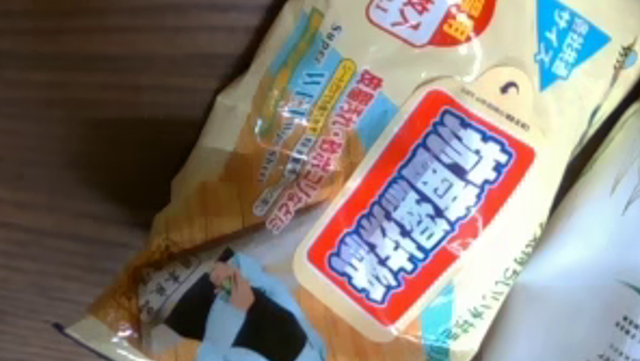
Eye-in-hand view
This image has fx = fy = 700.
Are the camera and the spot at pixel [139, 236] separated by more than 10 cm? yes
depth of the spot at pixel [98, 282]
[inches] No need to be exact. 11
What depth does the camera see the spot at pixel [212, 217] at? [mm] 228
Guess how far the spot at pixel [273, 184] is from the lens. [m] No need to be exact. 0.24
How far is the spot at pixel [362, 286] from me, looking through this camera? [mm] 247
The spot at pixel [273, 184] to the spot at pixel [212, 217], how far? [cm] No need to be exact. 2
